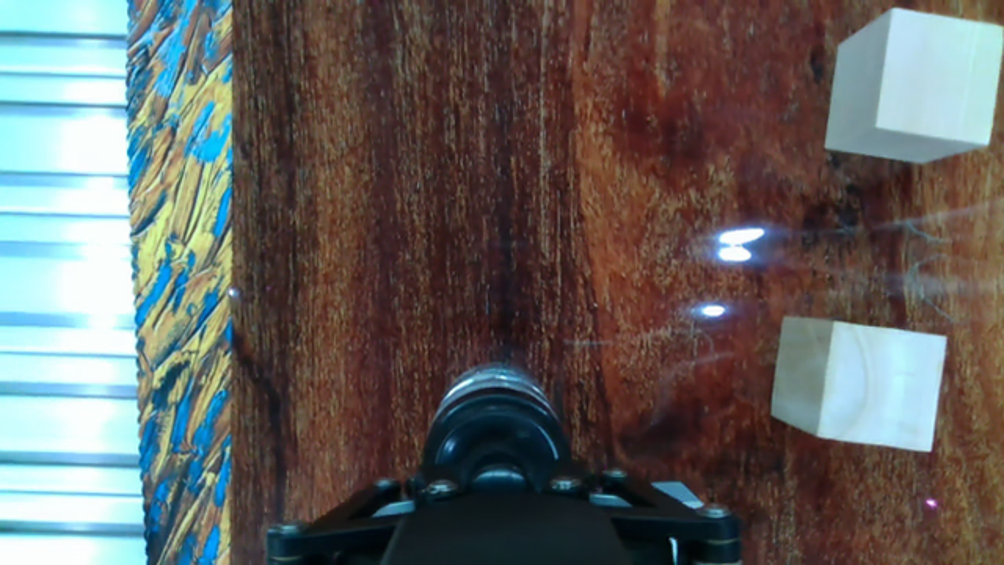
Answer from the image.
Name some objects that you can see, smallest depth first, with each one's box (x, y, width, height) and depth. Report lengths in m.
white wooden cube: [825, 8, 179, 155]; 0.348 m
white wooden cube: [772, 317, 174, 135]; 0.349 m

